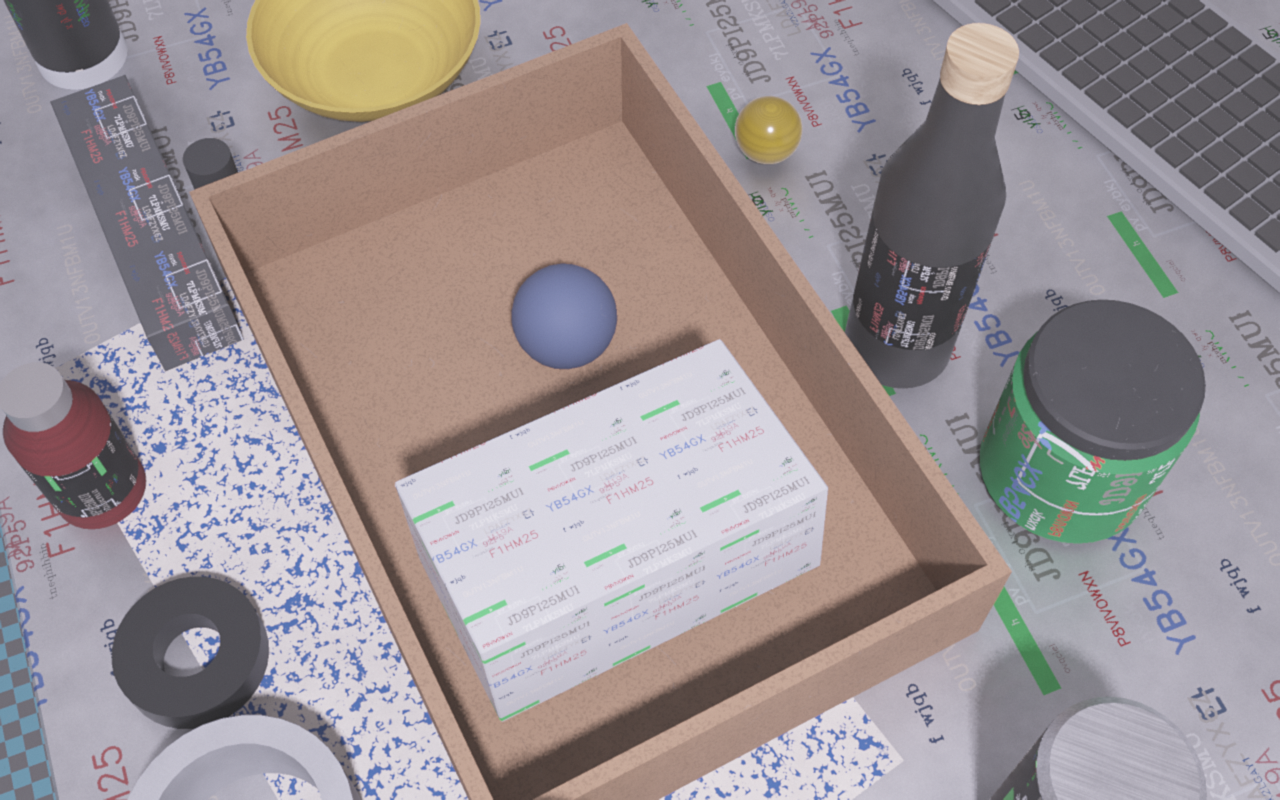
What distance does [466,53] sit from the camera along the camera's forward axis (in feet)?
2.84

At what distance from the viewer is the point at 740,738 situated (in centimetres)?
66.8

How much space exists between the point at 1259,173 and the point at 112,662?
26.87 inches

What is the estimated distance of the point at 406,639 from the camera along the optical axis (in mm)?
648

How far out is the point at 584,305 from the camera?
0.76 metres

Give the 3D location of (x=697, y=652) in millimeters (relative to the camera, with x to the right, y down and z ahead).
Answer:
(28, 124, 720)

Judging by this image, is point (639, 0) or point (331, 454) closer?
point (331, 454)

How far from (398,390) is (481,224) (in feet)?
0.39

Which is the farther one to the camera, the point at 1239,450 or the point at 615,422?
the point at 1239,450

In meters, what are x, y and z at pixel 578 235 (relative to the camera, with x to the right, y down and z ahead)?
(-0.036, -0.095, 0.846)

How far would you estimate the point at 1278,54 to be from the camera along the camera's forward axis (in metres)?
0.90

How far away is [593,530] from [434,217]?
29.9 centimetres

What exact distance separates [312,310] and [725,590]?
309mm

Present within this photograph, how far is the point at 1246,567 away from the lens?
74.7 cm

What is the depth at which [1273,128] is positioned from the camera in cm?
86.9

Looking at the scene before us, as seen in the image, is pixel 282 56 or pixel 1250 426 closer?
pixel 1250 426

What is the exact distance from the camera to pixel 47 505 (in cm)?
76.3
